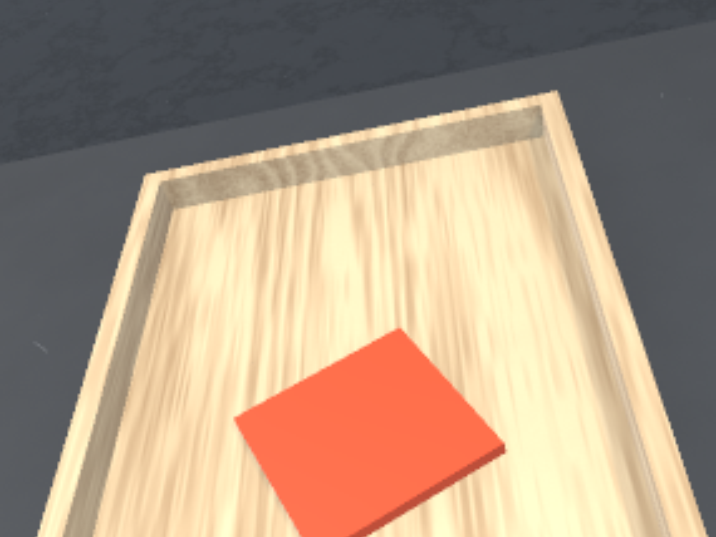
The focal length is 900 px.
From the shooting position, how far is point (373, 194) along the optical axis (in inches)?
12.69

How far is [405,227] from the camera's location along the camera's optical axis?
0.303 m

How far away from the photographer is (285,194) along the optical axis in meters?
0.335

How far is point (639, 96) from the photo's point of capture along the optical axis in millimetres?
335

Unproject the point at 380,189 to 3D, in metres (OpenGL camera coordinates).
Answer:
(0.008, 0.028, -0.324)

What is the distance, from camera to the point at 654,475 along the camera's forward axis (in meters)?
0.193

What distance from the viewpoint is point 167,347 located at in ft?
0.936

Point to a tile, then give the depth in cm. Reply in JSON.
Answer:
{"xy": [365, 442], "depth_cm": 23.2}

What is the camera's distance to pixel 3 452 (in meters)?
0.271

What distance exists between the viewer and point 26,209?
0.377m
